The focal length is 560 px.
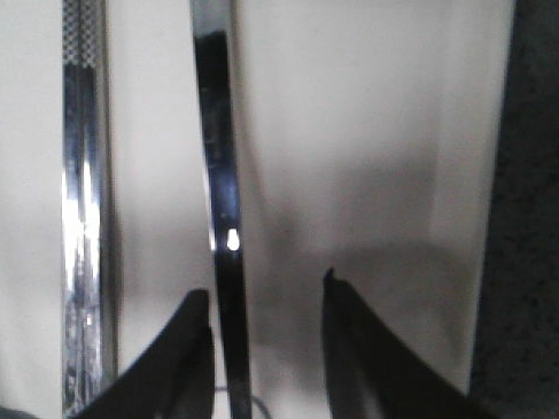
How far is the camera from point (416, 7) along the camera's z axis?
11.6 cm

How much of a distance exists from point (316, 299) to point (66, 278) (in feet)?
0.202

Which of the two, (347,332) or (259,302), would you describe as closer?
(347,332)

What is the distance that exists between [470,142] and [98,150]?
8.3 cm

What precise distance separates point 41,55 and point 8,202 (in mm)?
37

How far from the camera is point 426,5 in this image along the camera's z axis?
115 millimetres

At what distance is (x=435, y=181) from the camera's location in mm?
124

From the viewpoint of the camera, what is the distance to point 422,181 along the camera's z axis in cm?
12.4

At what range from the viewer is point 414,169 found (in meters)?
0.124

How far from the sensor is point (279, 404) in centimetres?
14.1

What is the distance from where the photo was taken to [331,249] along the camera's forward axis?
13.0 cm

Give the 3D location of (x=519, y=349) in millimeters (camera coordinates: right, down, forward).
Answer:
(54, 31, 132)

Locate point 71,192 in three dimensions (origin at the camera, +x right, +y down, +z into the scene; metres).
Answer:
(-0.050, -0.004, 0.133)

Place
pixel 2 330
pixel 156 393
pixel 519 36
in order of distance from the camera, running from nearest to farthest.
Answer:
pixel 156 393 → pixel 519 36 → pixel 2 330

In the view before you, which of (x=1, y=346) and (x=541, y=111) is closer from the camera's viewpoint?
(x=541, y=111)

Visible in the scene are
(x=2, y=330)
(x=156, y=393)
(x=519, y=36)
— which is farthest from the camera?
(x=2, y=330)

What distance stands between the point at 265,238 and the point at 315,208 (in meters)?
0.014

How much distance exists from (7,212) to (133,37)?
0.176 feet

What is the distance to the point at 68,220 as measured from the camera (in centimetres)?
13.6

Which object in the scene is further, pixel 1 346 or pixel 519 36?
pixel 1 346

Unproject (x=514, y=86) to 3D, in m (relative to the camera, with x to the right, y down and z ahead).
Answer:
(0.049, -0.026, 0.119)

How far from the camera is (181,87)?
12.5 centimetres

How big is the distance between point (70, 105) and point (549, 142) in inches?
4.14
